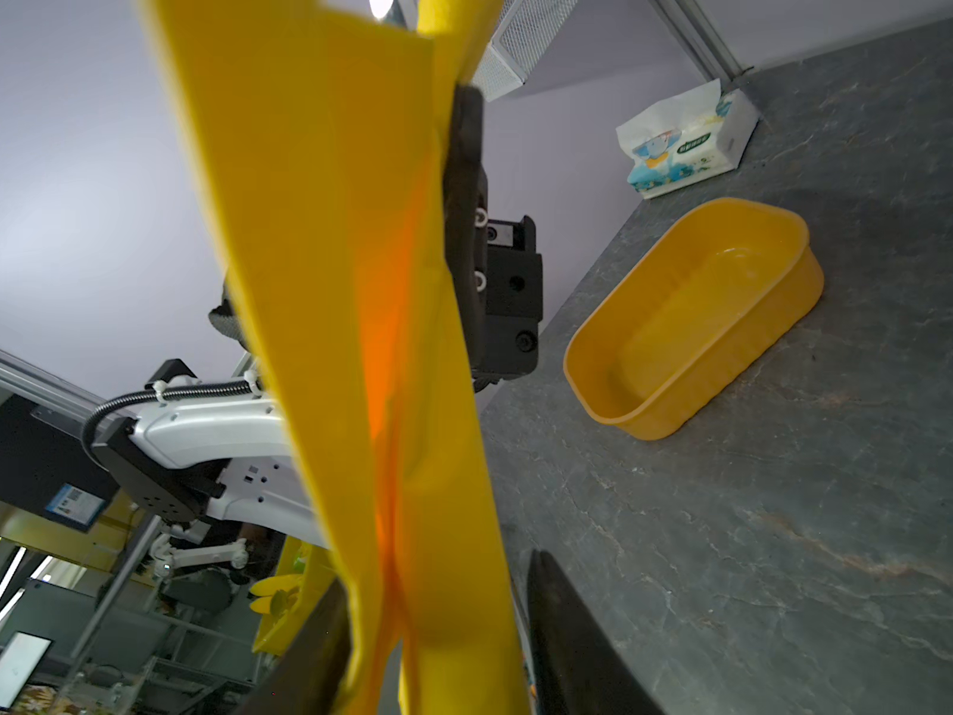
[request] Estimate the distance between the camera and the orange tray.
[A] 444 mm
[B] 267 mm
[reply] A
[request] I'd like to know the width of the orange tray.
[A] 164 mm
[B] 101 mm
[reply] A
